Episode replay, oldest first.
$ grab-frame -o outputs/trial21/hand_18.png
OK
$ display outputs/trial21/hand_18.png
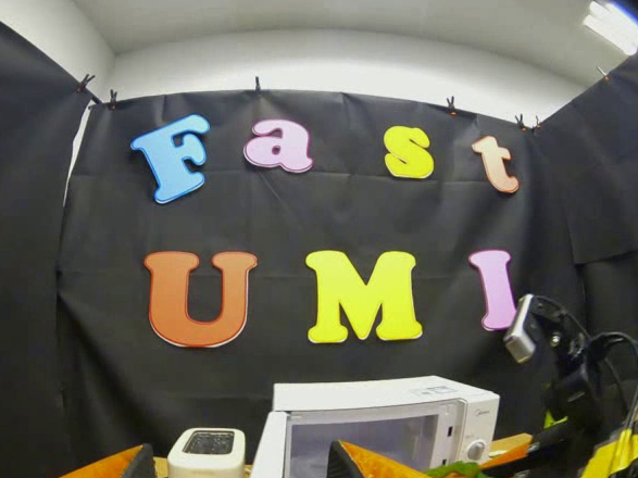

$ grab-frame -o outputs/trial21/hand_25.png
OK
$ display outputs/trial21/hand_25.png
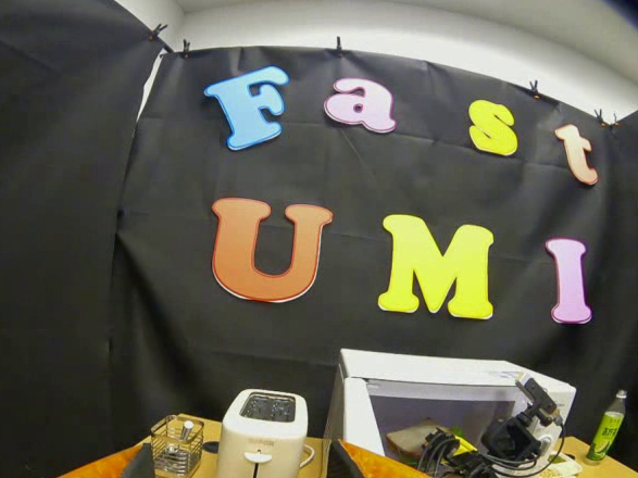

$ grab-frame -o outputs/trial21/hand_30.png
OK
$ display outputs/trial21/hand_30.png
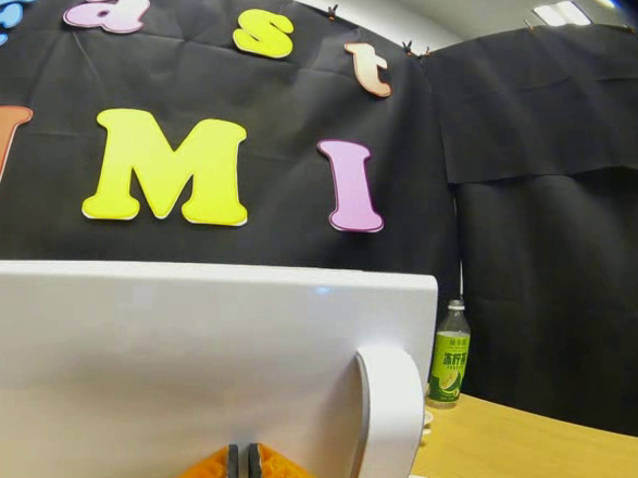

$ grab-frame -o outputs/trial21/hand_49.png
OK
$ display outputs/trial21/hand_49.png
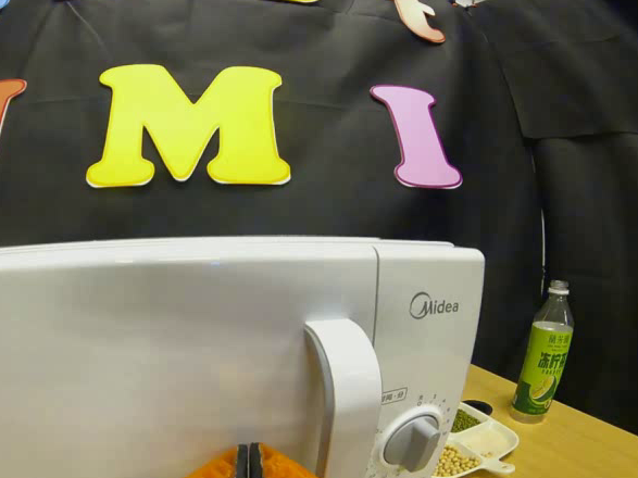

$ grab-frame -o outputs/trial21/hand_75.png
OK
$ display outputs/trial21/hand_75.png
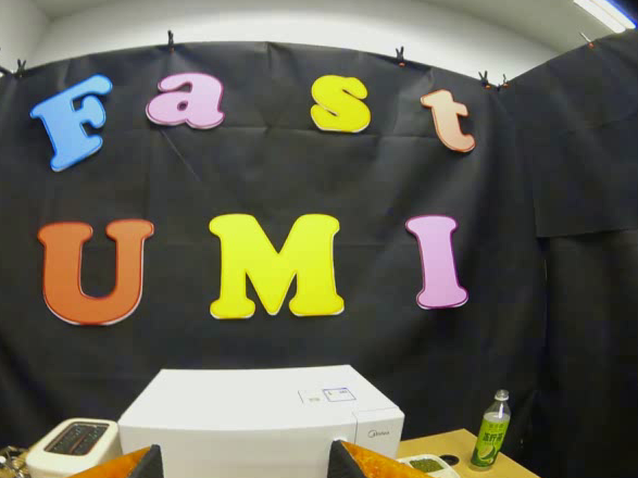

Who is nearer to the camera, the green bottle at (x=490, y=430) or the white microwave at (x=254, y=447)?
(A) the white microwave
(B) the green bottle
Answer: (A)
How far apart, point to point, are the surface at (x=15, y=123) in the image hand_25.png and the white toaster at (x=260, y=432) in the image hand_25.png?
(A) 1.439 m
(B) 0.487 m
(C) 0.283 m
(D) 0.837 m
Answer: (D)
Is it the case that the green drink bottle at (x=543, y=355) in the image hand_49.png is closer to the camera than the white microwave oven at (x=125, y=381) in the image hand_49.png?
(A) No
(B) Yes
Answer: (A)
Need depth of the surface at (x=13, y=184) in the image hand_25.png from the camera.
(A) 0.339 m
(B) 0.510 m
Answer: (B)
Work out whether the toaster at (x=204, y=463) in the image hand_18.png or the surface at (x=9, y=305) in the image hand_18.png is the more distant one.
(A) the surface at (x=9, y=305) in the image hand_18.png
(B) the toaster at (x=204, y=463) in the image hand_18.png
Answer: (A)
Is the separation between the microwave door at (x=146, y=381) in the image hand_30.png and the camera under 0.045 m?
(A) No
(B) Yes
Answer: (A)
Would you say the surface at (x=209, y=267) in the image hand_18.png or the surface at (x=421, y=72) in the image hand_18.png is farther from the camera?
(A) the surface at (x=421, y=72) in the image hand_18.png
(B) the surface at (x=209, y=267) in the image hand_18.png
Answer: (A)
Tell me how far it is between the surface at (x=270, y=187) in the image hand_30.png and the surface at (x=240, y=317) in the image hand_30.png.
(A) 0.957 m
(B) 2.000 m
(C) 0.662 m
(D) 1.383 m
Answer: (C)
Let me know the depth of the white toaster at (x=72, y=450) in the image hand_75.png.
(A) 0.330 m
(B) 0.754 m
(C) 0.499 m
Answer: (A)
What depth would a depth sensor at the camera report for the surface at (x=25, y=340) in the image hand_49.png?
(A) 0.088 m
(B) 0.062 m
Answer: (A)
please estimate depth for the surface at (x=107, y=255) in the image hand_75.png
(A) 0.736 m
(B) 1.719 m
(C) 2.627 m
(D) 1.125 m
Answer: (A)
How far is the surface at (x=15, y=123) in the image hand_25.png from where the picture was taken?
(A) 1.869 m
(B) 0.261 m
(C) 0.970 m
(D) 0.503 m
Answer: (D)
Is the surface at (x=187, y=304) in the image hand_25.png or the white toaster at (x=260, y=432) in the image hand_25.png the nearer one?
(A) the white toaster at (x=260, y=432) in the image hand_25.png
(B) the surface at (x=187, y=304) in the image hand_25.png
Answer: (A)
